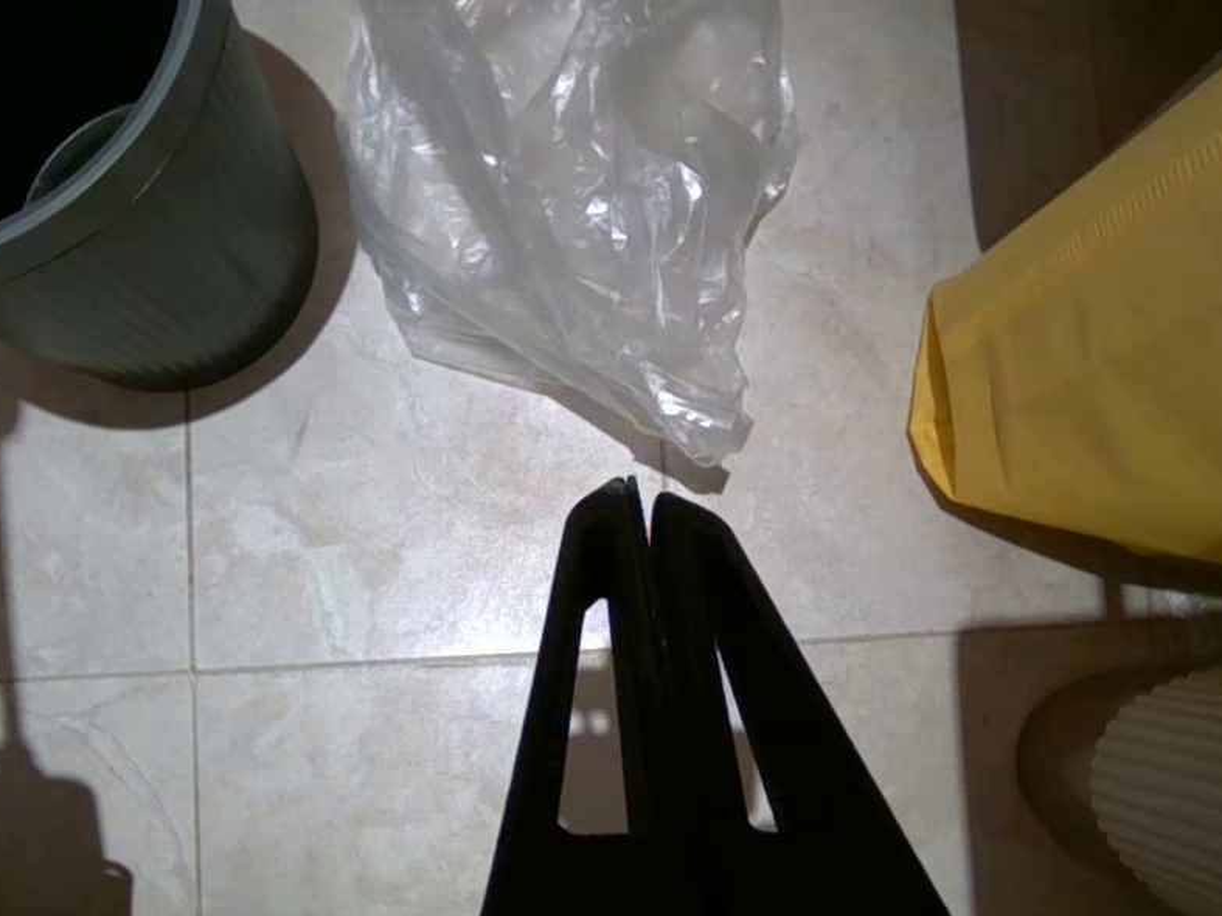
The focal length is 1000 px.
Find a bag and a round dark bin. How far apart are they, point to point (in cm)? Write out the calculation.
Bag: at (569, 126), depth ~ 55.7 cm
Round dark bin: at (10, 160), depth ~ 60.2 cm
Difference across the image ~ 33.8 cm
Depth difference = 60.2 - 55.7 = 4.5 cm
Distance = sqrt(difference across the image**2 + depth difference**2) = sqrt(33.8**2 + 4.5**2) = 34.1 cm
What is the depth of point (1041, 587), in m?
0.630
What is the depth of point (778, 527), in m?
0.632
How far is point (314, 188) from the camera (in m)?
0.650
